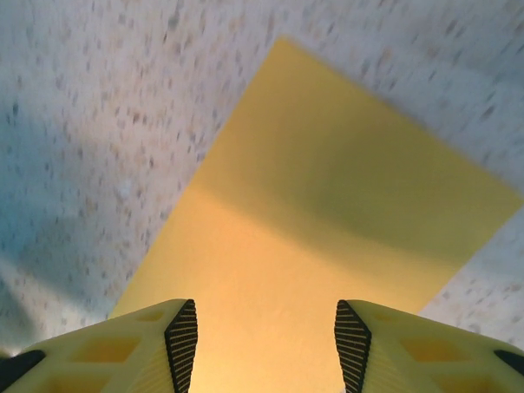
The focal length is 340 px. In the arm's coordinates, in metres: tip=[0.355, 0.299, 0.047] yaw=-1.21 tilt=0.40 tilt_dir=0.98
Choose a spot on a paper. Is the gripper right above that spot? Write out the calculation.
Paper: at (330, 212)
Where the gripper would land: (290, 265)
Gap right in the image ≈ 0.014 m
Gap up in the image ≈ 0.021 m
Image right, in the arm's axes = (cos(yaw), sin(yaw)) = (cos(-1.21), sin(-1.21)) = (0.353, -0.936)
Image up, in the arm's axes = (-sin(yaw), cos(yaw)) = (0.936, 0.353)
Move = gap right × image right + gap up × image up = 0.014 × (0.353, -0.936) + 0.021 × (0.936, 0.353) = (0.025, -0.006) m
Goal = tip + move = (0.355, 0.299) + (0.025, -0.006) = (0.380, 0.293) m
Length of the move = √(0.025² + (-0.006)²) = 0.026 m
Lined up (within 0.02 m)? 0.026 ≥ 0.02, so no
